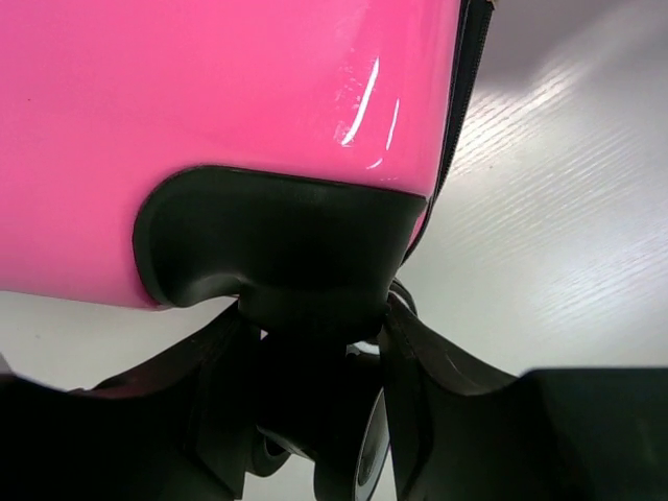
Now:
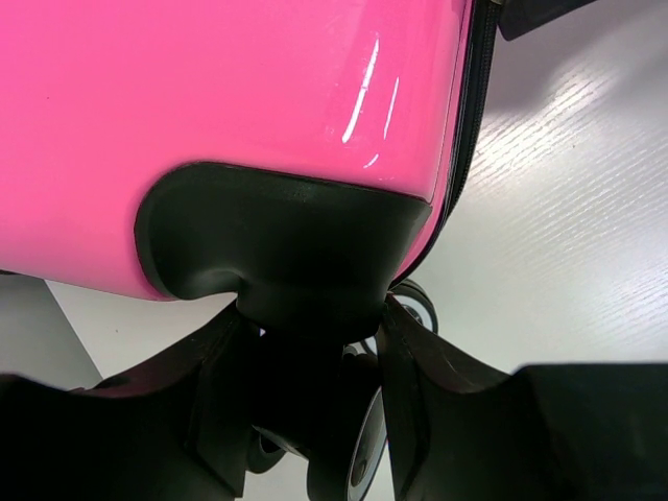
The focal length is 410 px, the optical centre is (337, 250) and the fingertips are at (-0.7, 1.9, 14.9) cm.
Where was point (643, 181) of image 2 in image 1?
[594, 175]
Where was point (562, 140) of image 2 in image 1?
[529, 128]
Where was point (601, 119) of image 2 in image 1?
[566, 110]
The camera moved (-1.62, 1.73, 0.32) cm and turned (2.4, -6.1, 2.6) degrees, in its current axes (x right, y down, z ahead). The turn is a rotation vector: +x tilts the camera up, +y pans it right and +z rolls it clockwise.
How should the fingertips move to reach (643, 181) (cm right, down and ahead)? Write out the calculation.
In image 1: (594, 175)
Lens distortion: too large to triangulate
Estimated depth ≈ 26.6 cm
Right of the camera ≈ 20.1 cm
Down from the camera ≈ -4.6 cm
Offset = (right, down, depth) − fingertips = (20.1, -4.6, 26.6) − (-0.7, 1.9, 14.9) = (20.8, -6.5, 11.7) cm
Would closing now pinch that exact spot? no
